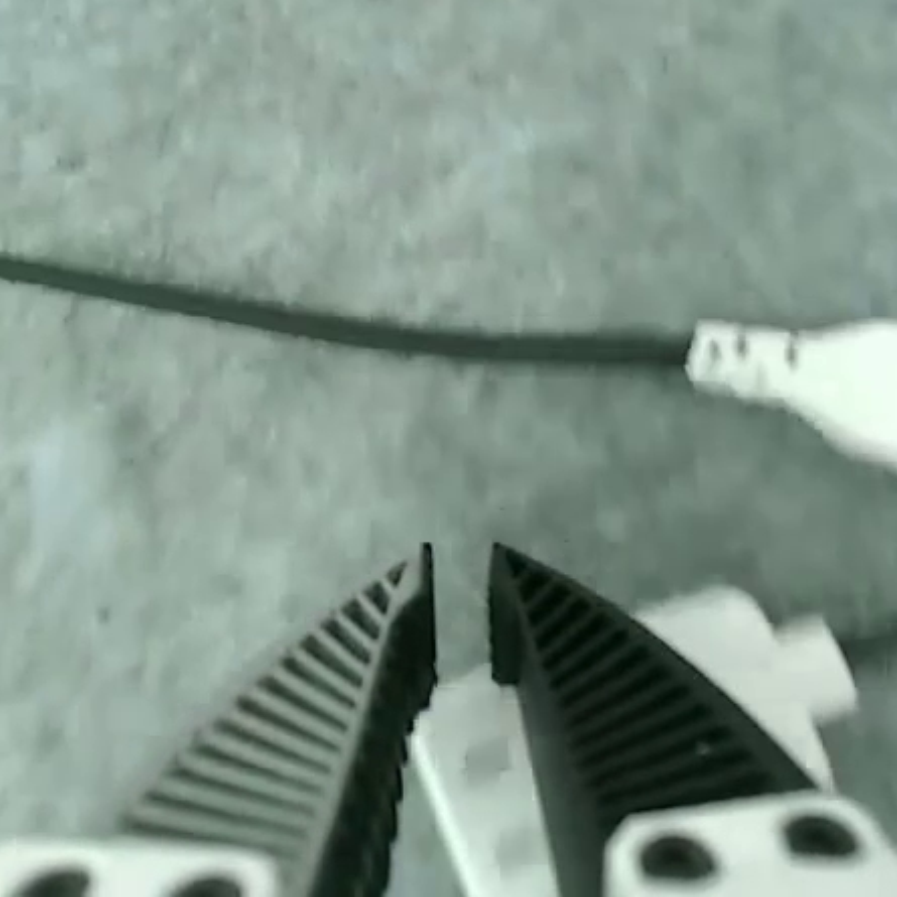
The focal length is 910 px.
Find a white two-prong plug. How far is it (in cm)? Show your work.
Pixel: (887, 388)
Edges: (881, 321), (884, 466)
Apparent span = √((884 - 881)² + (466 - 321)²) = 145 px
Actual span ≈ 2.1 cm
Distance from the camera = focal length · actual span / apparent span = 910 · 2.1 / 145 = 13.2 cm
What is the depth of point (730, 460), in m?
0.141
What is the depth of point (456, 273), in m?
0.158
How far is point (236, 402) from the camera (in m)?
0.160
